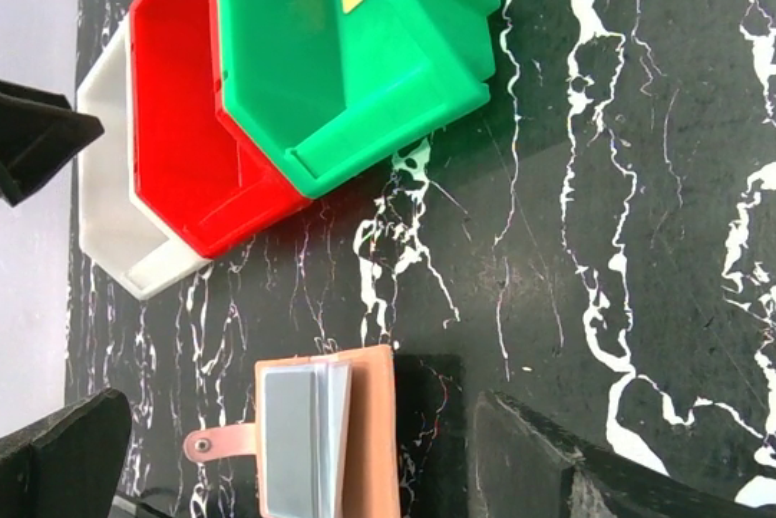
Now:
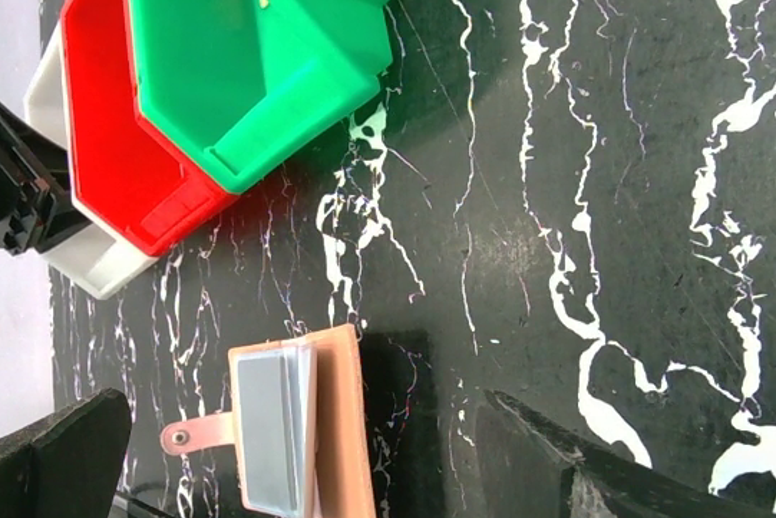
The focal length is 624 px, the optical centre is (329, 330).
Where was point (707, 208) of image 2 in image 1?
[739, 258]
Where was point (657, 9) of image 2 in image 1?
[699, 73]
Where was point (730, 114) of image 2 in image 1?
[765, 173]
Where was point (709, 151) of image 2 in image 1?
[743, 206]
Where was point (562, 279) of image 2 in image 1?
[597, 314]
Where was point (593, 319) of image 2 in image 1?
[624, 353]
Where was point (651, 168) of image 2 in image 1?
[688, 217]
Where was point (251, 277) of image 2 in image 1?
[283, 294]
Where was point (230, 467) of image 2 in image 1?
[249, 476]
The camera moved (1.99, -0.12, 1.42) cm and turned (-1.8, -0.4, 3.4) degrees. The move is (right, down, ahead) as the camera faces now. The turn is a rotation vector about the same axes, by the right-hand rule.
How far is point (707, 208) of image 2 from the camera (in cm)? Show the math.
Same point in image 1: (739, 258)
Lens distortion: small
Corrected for the turn = (739, 258) rotated by (1.8, 0.4, -3.4) degrees = (742, 213)
Shift in x = 742 − 707 = 35 px
Pixels from centre = 742 − 329 = 413 px
Depth = (focal length × move right − pixels from centre × move ahead) ÷ shift = (624 × 1.99 − 413 × 1.42) ÷ 35 = (1241.76 − 586.46) ÷ 35 = 655.3 ÷ 35 = 18.7 cm
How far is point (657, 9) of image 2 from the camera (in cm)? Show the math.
Same point in image 1: (699, 73)
Lens distortion: small
Corrected for the turn = (699, 73) rotated by (1.8, 0.4, -3.4) degrees = (693, 26)
Shift in x = 693 − 657 = 36 px
Pixels from centre = 693 − 329 = 364 px
Depth = (focal length × move right − pixels from centre × move ahead) ÷ shift = (624 × 1.99 − 364 × 1.42) ÷ 36 = (1241.76 − 516.88) ÷ 36 = 724.88 ÷ 36 = 20.1 cm
